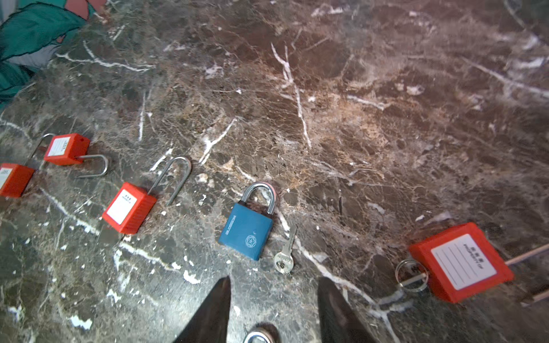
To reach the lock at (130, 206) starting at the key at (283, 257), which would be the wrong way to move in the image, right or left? right
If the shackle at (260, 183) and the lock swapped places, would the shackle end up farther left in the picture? yes
